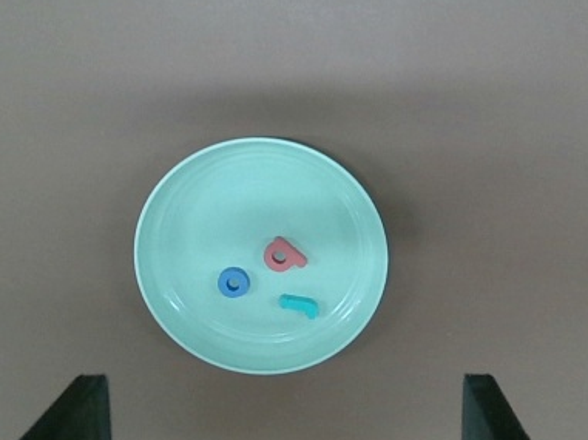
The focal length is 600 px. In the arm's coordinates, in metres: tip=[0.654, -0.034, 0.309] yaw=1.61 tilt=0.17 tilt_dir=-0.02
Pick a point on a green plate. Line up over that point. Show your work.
Green plate: pixel (192, 201)
Going straight down, the gripper lands at: (315, 135)
Gap right in the picture ≈ -0.100 m
Gap up in the picture ≈ -0.050 m
Picture right, in the arm's axes = (cos(yaw), sin(yaw)) = (cos(1.61), sin(1.61)) = (-0.039, 0.999)
Picture up, in the arm's axes = (-sin(yaw), cos(yaw)) = (-0.999, -0.039)
Move = gap right × picture right + gap up × picture up = -0.100 × (-0.039, 0.999) + (-0.050) × (-0.999, -0.039) = (0.054, -0.098) m
Goal = tip + move = (0.654, -0.034) + (0.054, -0.098) = (0.708, -0.132) m
Distance to move = √(0.054² + (-0.098)²) = 0.112 m
Lined up before moving (within 0.02 m)? 0.112 ≥ 0.02, so no
